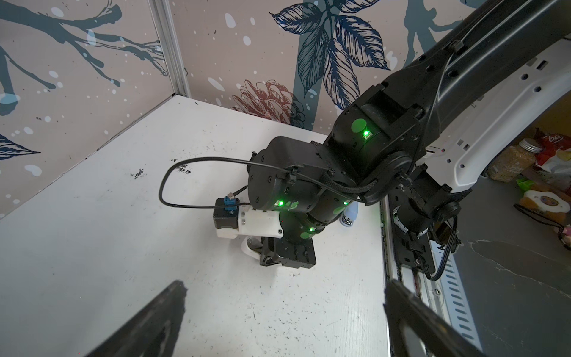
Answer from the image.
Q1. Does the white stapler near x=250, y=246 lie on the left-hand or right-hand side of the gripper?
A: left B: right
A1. A

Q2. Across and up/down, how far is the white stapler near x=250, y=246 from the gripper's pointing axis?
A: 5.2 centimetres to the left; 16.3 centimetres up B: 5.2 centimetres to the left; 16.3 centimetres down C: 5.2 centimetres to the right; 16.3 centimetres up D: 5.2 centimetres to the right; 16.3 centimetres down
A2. B

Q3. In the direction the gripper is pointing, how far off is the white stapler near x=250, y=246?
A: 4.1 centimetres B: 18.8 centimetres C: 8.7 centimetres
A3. B

